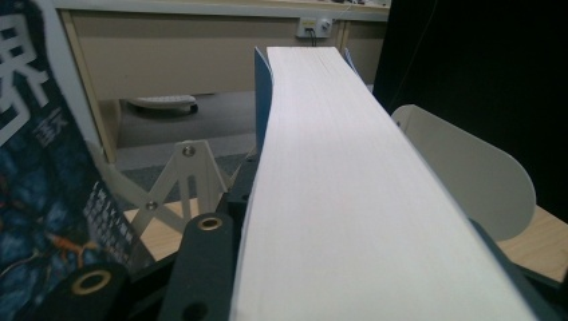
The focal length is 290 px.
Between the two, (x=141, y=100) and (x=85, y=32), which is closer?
(x=85, y=32)

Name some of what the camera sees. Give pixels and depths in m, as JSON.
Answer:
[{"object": "rack panel", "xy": [469, 181], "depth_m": 0.247}]

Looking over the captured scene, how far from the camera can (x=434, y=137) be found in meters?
0.274

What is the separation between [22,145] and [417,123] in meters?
0.297

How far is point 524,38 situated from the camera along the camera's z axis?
1.024 m

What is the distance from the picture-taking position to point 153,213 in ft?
0.800

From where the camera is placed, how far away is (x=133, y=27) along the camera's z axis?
1.131 metres

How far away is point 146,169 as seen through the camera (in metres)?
1.414

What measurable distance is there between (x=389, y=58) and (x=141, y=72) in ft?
3.690

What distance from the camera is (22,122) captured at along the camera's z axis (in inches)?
4.92

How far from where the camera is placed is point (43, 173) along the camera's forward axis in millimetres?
134

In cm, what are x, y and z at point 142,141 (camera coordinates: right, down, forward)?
(-79.0, -10.7, 160.9)

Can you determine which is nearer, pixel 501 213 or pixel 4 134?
pixel 4 134

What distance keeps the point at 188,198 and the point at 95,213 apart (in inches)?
3.12

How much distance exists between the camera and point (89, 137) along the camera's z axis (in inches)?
51.25

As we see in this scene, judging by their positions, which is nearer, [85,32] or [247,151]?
[85,32]

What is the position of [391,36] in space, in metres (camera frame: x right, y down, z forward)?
(0.491, -0.569, 1.329)

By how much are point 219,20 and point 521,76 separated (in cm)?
119.2
